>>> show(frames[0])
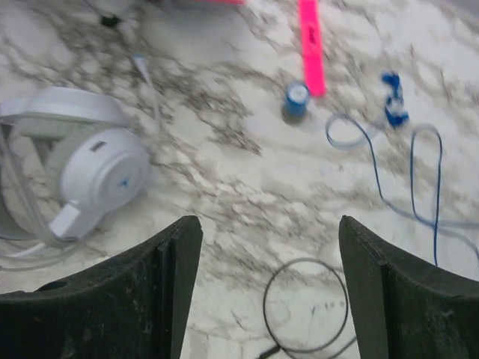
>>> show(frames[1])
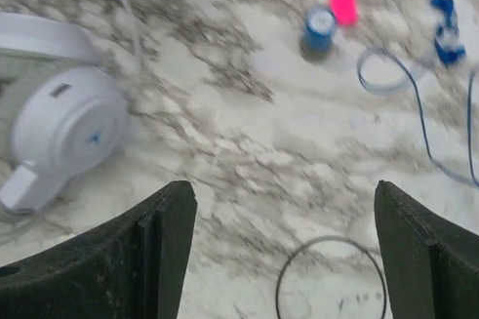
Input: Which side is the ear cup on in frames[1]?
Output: Left.
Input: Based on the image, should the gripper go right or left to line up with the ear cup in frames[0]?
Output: Left.
